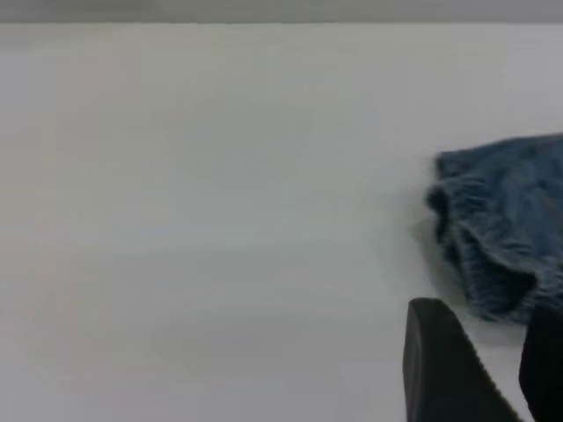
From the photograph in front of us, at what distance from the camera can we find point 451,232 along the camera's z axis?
1.627ft

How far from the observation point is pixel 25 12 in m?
0.669

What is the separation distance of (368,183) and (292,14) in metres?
0.295

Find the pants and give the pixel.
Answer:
(506, 221)

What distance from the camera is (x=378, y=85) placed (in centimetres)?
62.7

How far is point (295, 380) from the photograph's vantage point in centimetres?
43.1

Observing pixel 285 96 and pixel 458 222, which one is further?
pixel 285 96

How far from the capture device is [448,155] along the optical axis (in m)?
0.568

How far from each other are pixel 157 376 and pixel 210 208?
16.6 centimetres

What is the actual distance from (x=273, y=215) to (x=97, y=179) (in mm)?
178

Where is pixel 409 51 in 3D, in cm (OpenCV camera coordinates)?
(15.0, -20.4, 66.6)

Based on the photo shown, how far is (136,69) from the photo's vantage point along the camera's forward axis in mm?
628

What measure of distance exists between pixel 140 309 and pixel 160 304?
0.017 metres

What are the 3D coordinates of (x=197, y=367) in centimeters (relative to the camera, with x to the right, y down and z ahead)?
(-7.2, 12.0, 43.4)

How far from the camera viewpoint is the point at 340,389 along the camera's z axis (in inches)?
16.88

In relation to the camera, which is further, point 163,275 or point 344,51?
point 344,51

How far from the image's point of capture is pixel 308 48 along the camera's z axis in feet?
2.178
